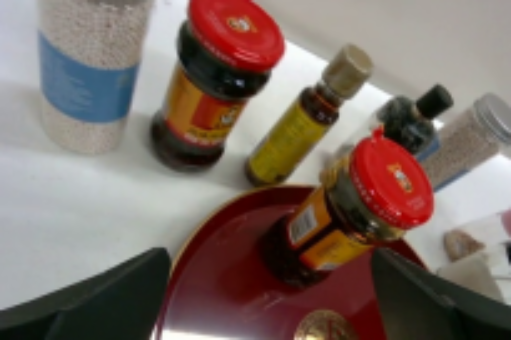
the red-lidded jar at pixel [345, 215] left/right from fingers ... 4.6 cm right.
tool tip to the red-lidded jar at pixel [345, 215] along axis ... 6.0 cm.
